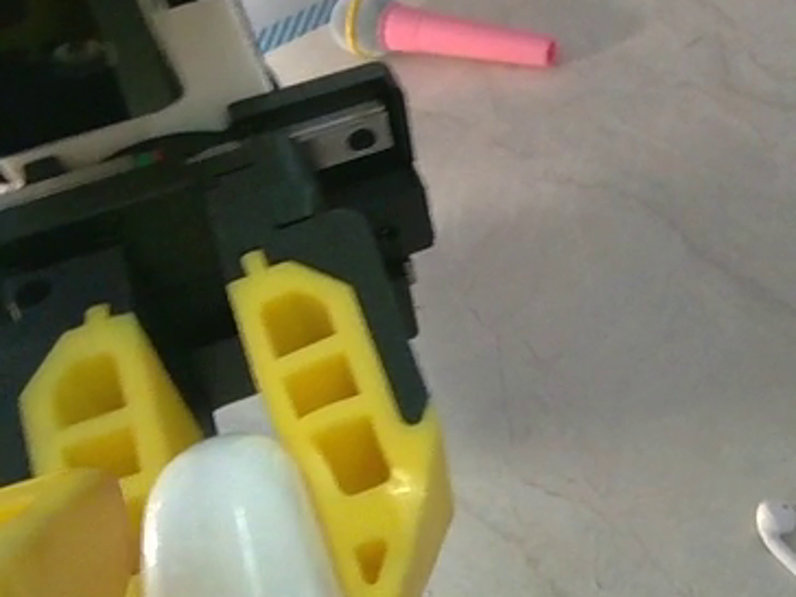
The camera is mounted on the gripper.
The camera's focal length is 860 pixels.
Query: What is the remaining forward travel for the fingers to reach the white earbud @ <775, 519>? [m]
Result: 0.195m
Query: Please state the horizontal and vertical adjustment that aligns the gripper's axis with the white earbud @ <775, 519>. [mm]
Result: 129mm right and 210mm down
